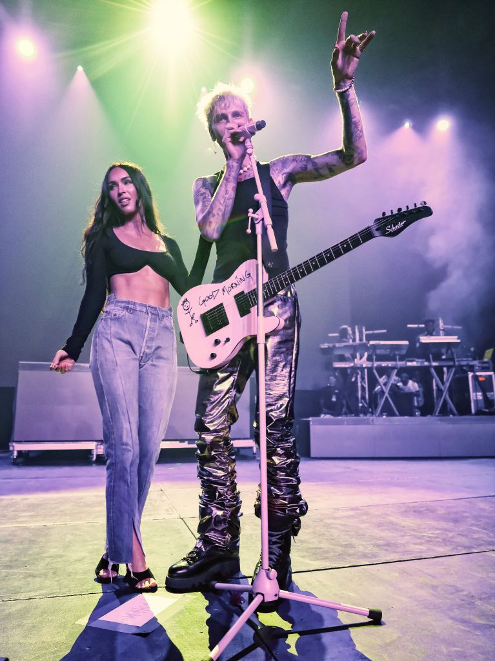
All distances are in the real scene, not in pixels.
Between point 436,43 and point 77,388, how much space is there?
908 cm

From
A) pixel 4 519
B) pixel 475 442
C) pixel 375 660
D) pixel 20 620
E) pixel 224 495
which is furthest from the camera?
pixel 475 442

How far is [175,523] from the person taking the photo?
2809mm

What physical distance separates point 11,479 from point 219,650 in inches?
165

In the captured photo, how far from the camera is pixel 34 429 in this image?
585 cm

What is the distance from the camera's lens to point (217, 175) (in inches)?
83.4

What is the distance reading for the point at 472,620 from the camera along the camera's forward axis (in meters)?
1.46

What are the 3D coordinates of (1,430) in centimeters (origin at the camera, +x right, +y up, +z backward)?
(-389, -158, -691)

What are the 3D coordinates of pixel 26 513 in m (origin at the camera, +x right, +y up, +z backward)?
(-1.57, -1.30, -3.10)

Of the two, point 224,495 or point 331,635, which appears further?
point 224,495

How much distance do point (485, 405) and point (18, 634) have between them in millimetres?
7926

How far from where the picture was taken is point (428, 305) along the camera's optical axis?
9.84 m

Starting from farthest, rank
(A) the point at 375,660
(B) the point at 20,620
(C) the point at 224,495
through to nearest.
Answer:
(C) the point at 224,495, (B) the point at 20,620, (A) the point at 375,660

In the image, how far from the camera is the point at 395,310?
31.8ft

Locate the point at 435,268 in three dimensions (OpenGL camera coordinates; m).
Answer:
(4.27, 1.42, -9.93)

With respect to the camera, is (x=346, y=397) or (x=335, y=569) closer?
(x=335, y=569)

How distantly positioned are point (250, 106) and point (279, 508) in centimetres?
175

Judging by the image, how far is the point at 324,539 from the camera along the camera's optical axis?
2428mm

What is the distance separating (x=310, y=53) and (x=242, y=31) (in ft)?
4.75

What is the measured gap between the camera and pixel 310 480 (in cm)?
456

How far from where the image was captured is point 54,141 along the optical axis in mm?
7891

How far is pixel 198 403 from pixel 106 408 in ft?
1.25

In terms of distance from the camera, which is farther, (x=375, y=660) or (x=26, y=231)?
(x=26, y=231)
